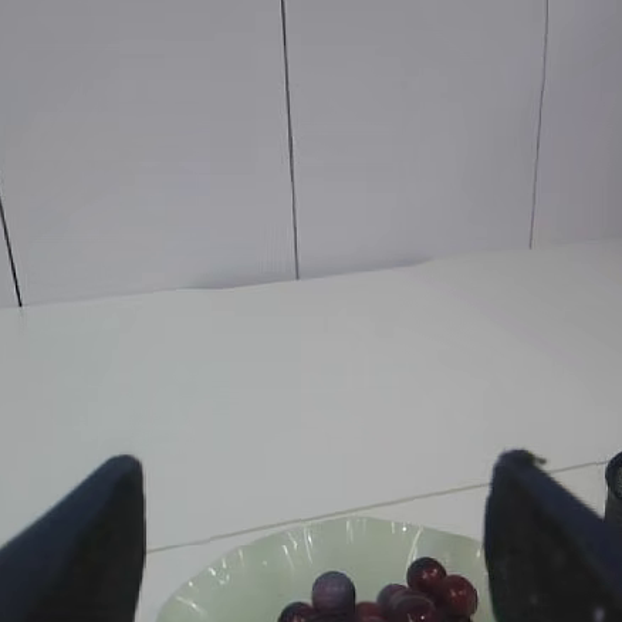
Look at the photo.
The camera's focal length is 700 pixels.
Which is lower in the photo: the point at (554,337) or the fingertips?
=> The fingertips are lower in the photo.
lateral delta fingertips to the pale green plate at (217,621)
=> Best guess: 47 millimeters left.
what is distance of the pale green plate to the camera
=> About 365 millimeters.
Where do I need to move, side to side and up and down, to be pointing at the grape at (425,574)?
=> About 52 millimeters right and 147 millimeters down.
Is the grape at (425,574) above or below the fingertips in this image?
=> In the image, the grape at (425,574) is below the fingertips.
